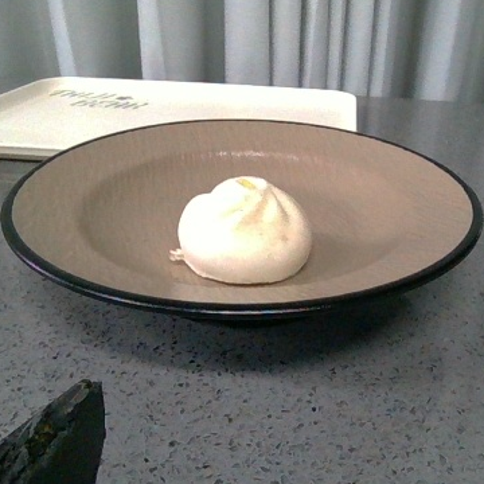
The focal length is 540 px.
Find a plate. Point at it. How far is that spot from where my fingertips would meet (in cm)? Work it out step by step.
Where the fingertips would meet: at (308, 397), depth ≈ 10.0 cm
Plate: at (92, 219), depth ≈ 25.7 cm
Ahead = object depth - fingertip depth = 25.7 - 10.0 = 15.7 cm
Right of the fingertips ≈ -9.2 cm
Down from the fingertips ≈ -5.0 cm
Total distance = √(ahead² + right² + down²) = √(15.7² + (-9.2)² + (-5.0)²) = 18.9 cm
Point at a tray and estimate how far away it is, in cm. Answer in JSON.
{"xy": [53, 114], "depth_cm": 57.8}
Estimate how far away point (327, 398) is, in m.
0.20
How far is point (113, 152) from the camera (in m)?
0.30
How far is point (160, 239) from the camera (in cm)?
26.3
